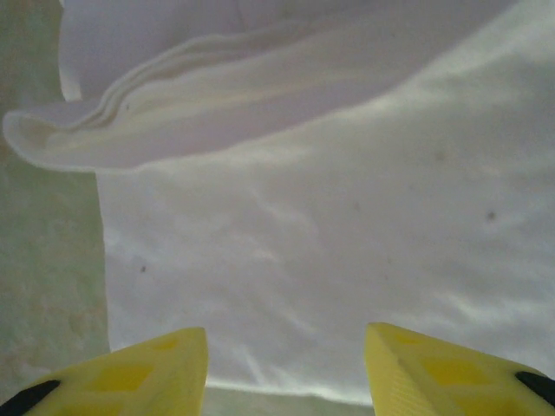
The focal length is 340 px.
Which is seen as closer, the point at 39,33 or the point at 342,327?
the point at 342,327

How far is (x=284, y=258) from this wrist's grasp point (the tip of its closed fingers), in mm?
64

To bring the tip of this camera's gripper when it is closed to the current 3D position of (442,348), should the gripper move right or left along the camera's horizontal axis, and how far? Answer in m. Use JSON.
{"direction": "right", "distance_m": 0.034}

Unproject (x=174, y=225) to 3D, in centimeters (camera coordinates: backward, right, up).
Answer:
(-16.9, -5.3, -0.9)

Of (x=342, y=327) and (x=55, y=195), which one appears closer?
(x=342, y=327)

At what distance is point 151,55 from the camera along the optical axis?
0.16 metres

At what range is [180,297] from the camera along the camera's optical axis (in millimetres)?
177

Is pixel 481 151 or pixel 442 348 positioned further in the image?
pixel 481 151

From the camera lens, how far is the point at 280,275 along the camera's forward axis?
0.16 m

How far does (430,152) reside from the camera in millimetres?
129

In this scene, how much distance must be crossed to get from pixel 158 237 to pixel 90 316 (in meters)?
0.12

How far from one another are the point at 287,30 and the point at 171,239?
0.367 ft

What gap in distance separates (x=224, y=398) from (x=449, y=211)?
18.9 centimetres

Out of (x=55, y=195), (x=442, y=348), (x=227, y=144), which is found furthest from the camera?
(x=55, y=195)

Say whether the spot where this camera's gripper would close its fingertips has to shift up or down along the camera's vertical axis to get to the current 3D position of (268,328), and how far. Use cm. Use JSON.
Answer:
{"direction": "down", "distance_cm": 2.2}

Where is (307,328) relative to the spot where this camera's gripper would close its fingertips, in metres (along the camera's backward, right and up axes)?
(-0.065, 0.011, -0.020)

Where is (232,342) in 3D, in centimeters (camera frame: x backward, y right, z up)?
(-17.4, -2.4, -6.9)

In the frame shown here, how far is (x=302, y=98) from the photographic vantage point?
0.14m

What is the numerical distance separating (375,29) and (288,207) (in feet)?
0.26

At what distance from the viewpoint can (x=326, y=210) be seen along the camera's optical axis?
0.14 m

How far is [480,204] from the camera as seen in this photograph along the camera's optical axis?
0.413 feet

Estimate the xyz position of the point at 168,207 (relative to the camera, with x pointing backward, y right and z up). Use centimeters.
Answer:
(-16.9, -5.6, 0.1)

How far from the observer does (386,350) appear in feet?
0.25

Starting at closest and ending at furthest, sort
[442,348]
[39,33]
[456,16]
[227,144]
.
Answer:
[442,348]
[456,16]
[227,144]
[39,33]

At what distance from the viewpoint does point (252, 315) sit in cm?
16.6

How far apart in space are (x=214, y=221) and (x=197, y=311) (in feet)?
0.17

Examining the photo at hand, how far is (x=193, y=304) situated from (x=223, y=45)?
0.418 feet
